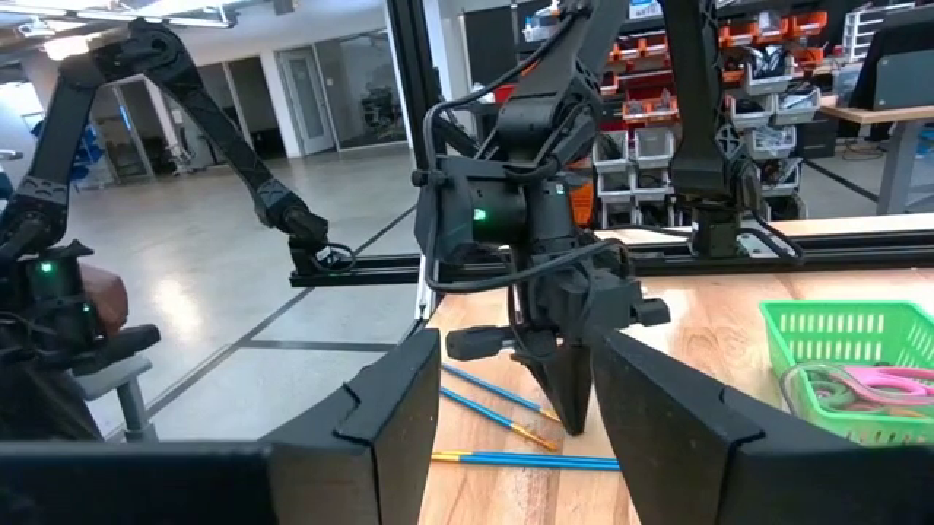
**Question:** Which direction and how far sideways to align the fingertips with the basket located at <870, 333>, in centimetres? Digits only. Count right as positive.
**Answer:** 33.0

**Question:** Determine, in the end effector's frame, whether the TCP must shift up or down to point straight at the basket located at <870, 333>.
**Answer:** down

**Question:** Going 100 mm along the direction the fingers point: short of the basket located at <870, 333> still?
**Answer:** yes

